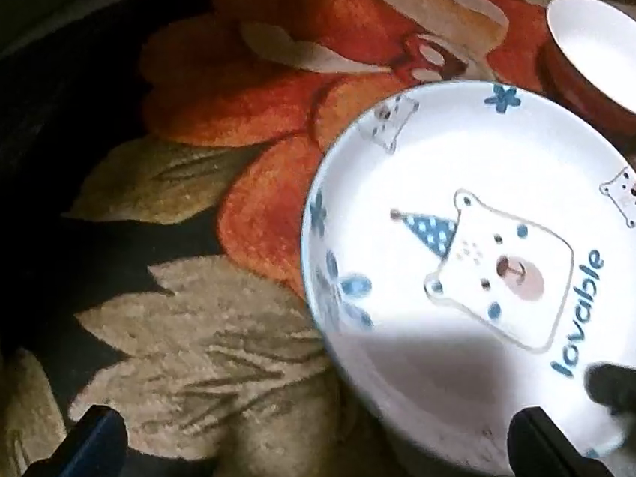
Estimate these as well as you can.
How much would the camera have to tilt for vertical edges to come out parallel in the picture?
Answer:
66 degrees
